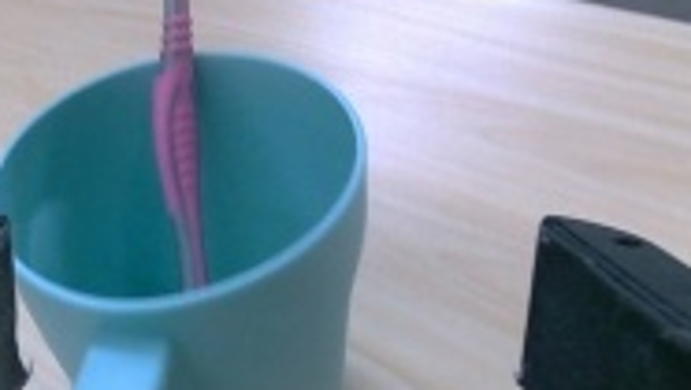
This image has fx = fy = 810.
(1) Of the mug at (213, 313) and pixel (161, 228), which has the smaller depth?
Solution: The mug at (213, 313).
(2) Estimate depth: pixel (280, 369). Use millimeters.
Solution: About 173mm.
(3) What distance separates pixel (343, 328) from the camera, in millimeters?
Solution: About 190mm.
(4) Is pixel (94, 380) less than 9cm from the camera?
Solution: No.
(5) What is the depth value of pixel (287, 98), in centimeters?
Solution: About 20.9cm.
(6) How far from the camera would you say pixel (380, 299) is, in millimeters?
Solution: About 279mm.
